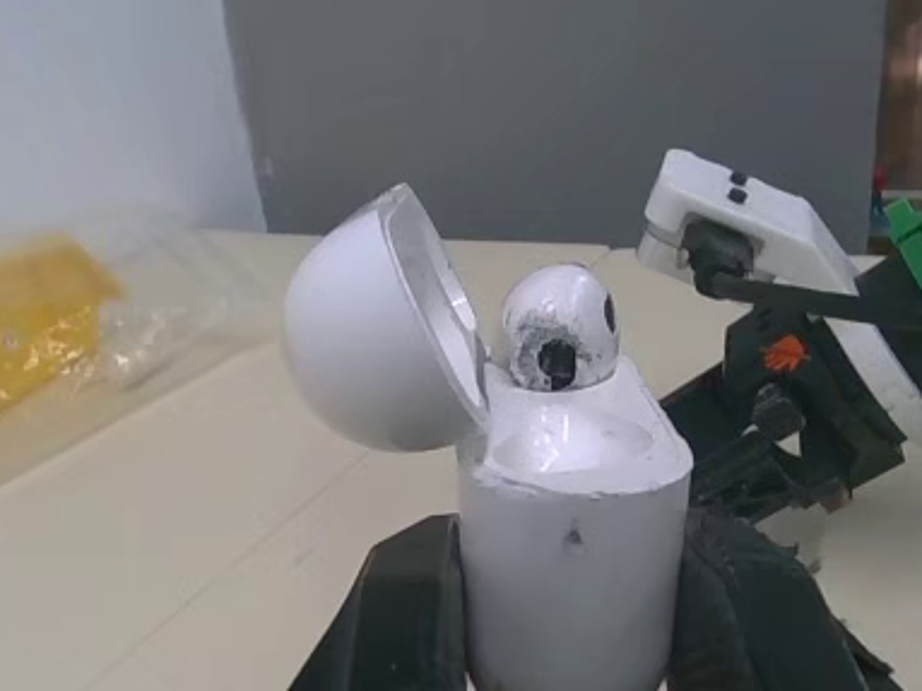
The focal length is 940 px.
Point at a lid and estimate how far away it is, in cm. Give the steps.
Location: (383, 352)
Endpoints: (332, 232), (431, 449)
Apparent span = sqrt((431 - 332)**2 + (449 - 232)**2) = 239 px
Actual span ~ 2.0 cm
Depth = focal length * actual span / apparent span = 940 * 2.0 / 239 = 7.9 cm
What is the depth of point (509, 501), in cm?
7.7
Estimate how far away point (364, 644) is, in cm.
7.1
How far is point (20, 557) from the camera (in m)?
0.381
